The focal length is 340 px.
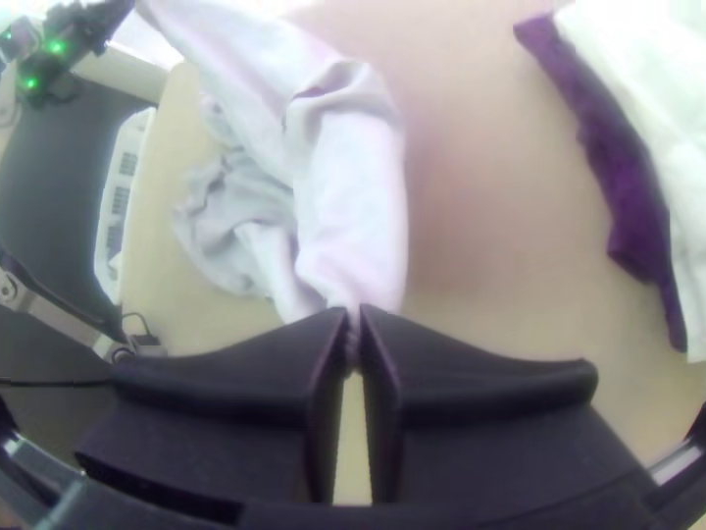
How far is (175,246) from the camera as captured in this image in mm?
577

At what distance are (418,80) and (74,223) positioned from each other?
1554 millimetres

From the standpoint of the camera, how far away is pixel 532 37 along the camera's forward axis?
0.213 m

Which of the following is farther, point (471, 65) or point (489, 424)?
point (471, 65)

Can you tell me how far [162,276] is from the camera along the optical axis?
60.6 cm

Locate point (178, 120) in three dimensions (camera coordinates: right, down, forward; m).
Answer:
(-0.389, -0.309, 0.623)

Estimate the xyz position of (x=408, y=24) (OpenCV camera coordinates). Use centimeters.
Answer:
(6.7, -28.8, 32.7)

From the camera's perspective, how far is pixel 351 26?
37.5 centimetres

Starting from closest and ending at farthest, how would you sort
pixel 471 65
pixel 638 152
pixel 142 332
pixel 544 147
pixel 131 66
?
pixel 638 152 → pixel 544 147 → pixel 471 65 → pixel 142 332 → pixel 131 66

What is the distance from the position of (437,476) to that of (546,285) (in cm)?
26.4

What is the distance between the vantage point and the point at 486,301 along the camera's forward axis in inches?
10.94

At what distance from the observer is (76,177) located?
1163 millimetres

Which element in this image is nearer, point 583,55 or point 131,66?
point 583,55

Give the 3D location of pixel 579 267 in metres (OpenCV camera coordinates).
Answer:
(0.187, 0.007, 0.233)

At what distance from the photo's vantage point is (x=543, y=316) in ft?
0.819

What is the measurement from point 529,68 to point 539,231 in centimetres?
16.1

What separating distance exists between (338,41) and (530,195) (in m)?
0.326

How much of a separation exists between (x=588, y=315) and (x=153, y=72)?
153.2 cm

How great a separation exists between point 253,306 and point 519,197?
0.348 metres

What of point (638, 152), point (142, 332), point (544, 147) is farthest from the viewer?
point (142, 332)

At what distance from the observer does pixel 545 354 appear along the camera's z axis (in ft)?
0.808

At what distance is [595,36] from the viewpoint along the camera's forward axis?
145mm

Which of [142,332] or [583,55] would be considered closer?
[583,55]
